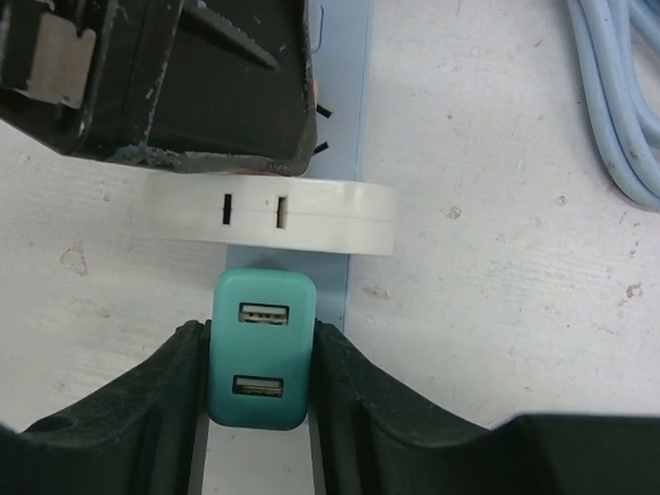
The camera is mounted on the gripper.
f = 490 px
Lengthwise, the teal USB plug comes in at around 4.0 cm.
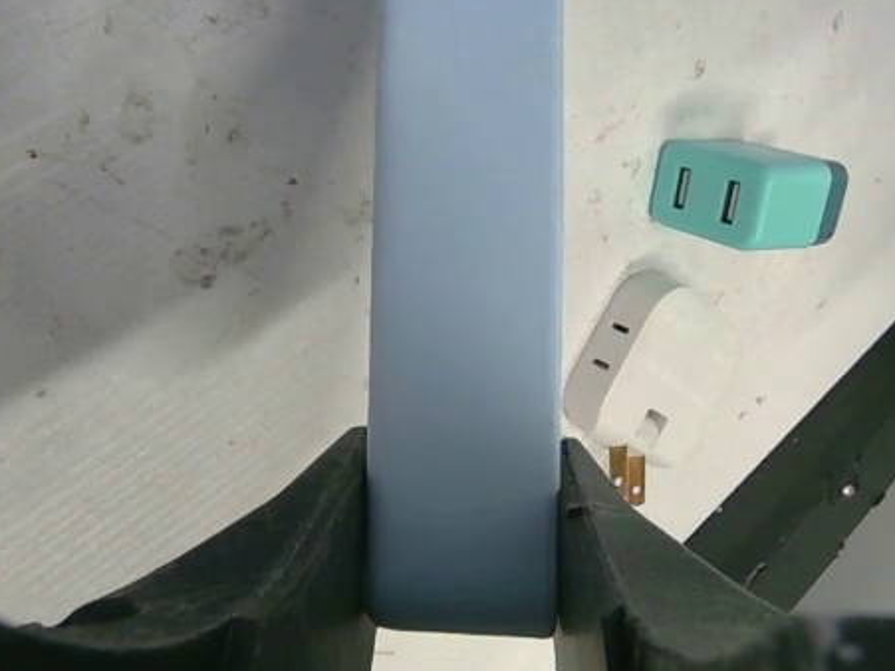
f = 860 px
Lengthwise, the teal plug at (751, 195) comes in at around 5.6 cm.
